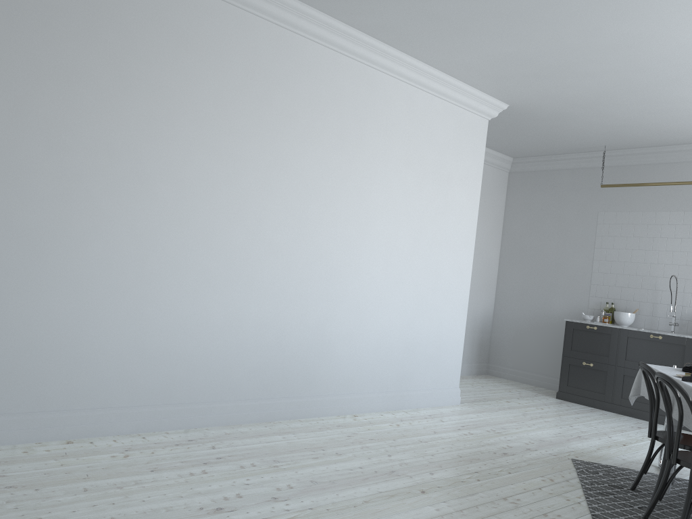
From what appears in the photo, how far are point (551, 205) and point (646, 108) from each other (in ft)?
8.66

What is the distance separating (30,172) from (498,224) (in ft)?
23.2

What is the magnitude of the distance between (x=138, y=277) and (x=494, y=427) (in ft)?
11.5

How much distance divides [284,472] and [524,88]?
14.5ft

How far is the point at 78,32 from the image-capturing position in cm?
377

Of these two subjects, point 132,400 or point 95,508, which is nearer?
point 95,508

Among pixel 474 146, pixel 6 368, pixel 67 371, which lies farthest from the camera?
pixel 474 146

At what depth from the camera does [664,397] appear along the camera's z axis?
3.51m

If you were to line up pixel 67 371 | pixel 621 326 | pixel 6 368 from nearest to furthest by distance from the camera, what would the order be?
1. pixel 6 368
2. pixel 67 371
3. pixel 621 326

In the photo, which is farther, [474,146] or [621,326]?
[621,326]

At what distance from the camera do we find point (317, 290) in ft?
17.0

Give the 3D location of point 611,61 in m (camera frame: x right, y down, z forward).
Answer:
(2.28, -1.70, 5.16)

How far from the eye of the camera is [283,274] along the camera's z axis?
492 centimetres

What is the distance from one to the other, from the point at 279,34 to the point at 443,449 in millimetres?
3507

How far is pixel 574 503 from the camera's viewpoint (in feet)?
12.3

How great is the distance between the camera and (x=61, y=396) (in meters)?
3.82

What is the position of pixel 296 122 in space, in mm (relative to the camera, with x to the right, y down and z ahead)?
(-408, -1123, 4919)

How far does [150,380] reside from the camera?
4.21 meters

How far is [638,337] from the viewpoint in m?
7.06

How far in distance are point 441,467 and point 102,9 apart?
12.5 feet

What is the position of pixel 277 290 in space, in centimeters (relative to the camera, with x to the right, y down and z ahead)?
(-56, 25, 489)

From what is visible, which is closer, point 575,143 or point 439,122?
point 439,122

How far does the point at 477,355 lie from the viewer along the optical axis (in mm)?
9076
